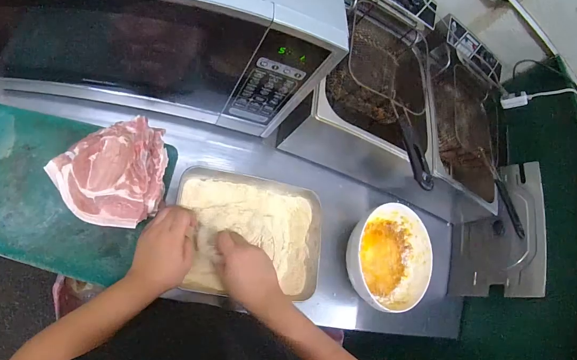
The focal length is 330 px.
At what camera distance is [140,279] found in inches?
14.72

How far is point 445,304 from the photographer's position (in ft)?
2.353

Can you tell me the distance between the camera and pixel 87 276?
1.362 ft

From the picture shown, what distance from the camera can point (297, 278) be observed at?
55.3cm

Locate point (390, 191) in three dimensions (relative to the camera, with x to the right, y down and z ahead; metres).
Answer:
(0.252, 0.021, 0.773)

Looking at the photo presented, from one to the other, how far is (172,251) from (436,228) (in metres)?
0.653

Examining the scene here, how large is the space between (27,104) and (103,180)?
27.5cm

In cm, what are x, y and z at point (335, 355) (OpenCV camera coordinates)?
(7.2, 22.1, 38.0)

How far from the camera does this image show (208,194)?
53.2 cm

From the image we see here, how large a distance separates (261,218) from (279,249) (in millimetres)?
61

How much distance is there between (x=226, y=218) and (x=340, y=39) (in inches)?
13.06

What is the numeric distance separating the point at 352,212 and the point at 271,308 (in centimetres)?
34.3

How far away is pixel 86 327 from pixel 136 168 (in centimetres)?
21.7

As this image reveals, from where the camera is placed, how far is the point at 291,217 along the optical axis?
0.582 meters

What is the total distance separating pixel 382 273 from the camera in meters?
0.637

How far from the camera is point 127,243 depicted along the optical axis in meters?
0.460

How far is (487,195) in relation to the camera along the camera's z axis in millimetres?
719

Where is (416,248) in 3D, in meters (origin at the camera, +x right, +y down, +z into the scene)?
(0.281, 0.134, 0.655)
